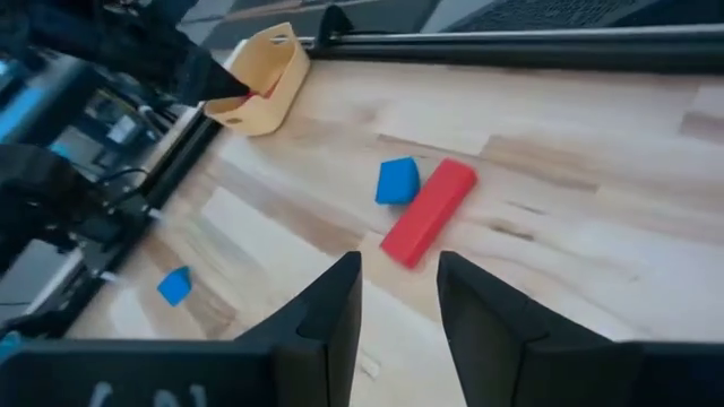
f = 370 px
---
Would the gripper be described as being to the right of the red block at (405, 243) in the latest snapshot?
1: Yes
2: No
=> 2
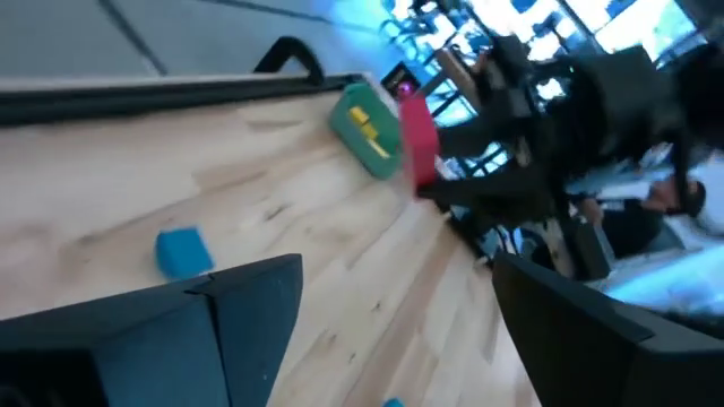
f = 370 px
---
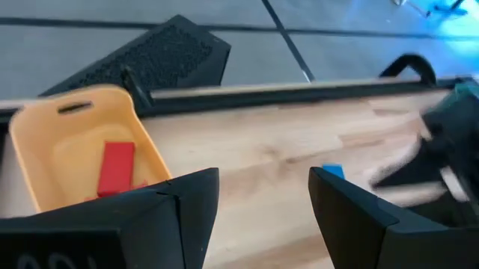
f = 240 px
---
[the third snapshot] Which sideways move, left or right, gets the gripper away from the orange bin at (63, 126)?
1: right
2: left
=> 1
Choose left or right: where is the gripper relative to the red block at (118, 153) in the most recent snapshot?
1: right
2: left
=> 1
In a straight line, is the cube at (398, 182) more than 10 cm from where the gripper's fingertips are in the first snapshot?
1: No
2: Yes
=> 2
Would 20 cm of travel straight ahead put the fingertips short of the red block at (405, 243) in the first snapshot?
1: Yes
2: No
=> 2
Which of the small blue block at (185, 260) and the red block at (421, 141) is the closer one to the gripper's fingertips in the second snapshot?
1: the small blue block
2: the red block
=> 2
